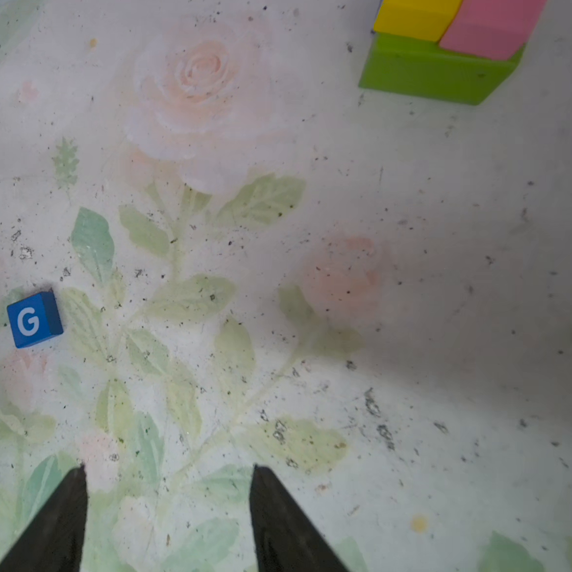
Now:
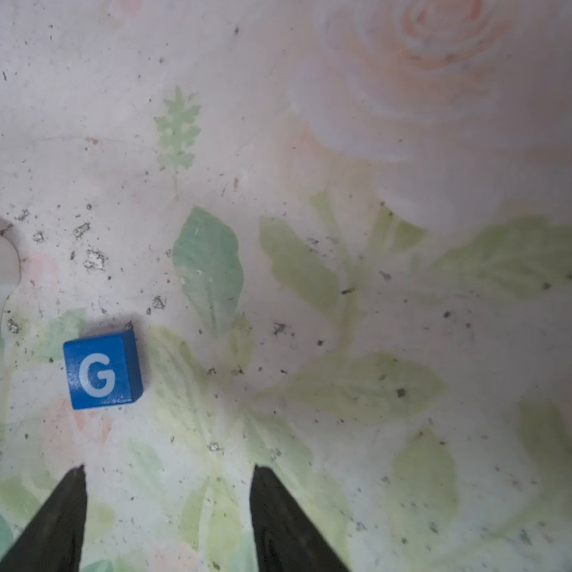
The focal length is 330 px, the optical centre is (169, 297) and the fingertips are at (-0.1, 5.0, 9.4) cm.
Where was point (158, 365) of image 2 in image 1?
[70, 312]
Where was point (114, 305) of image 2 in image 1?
[40, 280]
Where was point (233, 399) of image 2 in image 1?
[117, 324]
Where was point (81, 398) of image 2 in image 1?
[20, 338]
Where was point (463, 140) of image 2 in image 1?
[222, 138]
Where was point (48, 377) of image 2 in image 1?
[4, 336]
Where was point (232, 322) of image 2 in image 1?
[111, 275]
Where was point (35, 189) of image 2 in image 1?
out of view
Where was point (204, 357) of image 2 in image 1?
[97, 301]
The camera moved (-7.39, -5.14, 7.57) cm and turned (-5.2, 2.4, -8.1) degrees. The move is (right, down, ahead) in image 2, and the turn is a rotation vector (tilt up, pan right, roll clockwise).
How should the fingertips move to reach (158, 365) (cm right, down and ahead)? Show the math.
Same point in image 1: (70, 312)
Lens distortion: small
Corrected for the turn = (70, 312) rotated by (5.2, -2.4, 8.1) degrees = (56, 267)
Shift in x = 56 - 158 = -102 px
Pixels from centre = 56 - 169 = -113 px
Depth = (focal length * move right - pixels from centre * move ahead) / shift = (330 * (-7.39) - (-113) * 7.57) / (-102) = (-2438.7 - (-855.41)) / (-102) = -1583.29 / (-102) = 15.5 cm
Right of the camera: about -0.5 cm
Down from the camera: about 3.0 cm
From the fingertips = (right, down, depth) - fingertips = (-0.5, 3.0, 15.5) - (-0.1, 5.0, 9.4) = (-0.4, -2.0, 6.1) cm
If I closed now, would that point be between the fingertips? no
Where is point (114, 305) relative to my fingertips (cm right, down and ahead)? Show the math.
Same point in image 1: (40, 280)
Lens distortion: small
Corrected for the turn = (40, 280) rotated by (5.2, -2.4, 8.1) degrees = (28, 230)
Shift in x = 28 - 114 = -86 px
Pixels from centre = 28 - 169 = -141 px
Depth = (focal length * move right - pixels from centre * move ahead) / shift = (330 * (-7.39) - (-141) * 7.57) / (-86) = (-2438.7 - (-1067.37)) / (-86) = -1371.33 / (-86) = 15.9 cm
Right of the camera = (x - centre x) * depth / focal length = (114 - 169) * 15.9 / 330 = -2.6 cm
Down from the camera = (y - centre y) * depth / focal length = (305 - 297) * 15.9 / 330 = 0.4 cm
From the fingertips = (right, down, depth) - fingertips = (-2.6, 0.4, 15.9) - (-0.1, 5.0, 9.4) = (-2.5, -4.6, 6.5) cm
If I closed now, would that point be between the fingertips? no
